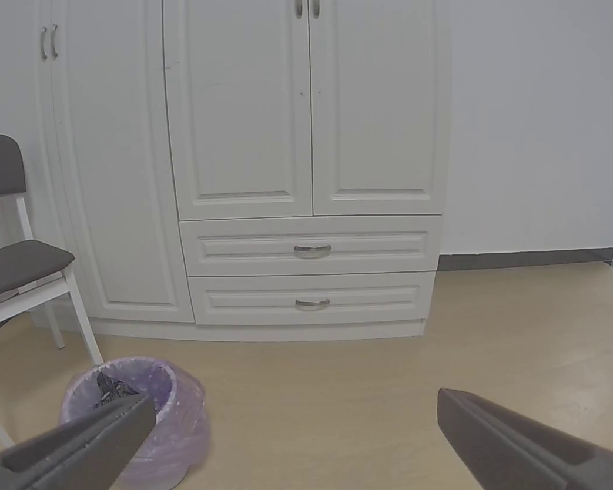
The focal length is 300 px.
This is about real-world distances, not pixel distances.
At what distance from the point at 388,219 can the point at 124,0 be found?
1008 mm

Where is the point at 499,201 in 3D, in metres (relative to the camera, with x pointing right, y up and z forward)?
(1.006, 0.226, 1.430)

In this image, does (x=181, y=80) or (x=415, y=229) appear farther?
(x=415, y=229)

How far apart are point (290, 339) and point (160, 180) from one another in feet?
2.185

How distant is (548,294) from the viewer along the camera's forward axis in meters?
1.276

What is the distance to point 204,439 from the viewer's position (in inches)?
20.24

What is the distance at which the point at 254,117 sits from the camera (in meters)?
0.775

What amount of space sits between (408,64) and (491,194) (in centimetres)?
97.8

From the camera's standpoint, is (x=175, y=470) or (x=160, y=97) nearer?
(x=175, y=470)

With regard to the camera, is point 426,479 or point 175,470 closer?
point 175,470

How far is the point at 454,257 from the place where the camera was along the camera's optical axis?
152.9 centimetres

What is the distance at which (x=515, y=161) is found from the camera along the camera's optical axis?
4.447ft

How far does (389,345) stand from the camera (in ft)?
3.283

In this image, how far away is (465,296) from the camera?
1.297 metres

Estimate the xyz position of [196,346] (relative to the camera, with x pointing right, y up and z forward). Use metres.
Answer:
(-0.380, -0.355, 0.989)

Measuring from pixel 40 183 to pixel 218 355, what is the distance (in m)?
0.850

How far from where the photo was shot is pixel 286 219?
873mm

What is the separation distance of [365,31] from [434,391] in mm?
1005

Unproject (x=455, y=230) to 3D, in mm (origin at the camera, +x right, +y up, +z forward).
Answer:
(768, 77, 1484)

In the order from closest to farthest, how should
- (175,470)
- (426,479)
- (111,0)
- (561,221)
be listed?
(175,470) < (426,479) < (111,0) < (561,221)

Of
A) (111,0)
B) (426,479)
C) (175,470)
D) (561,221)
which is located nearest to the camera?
(175,470)

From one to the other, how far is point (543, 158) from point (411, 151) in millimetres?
1114

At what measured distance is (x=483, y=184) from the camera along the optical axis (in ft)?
4.591
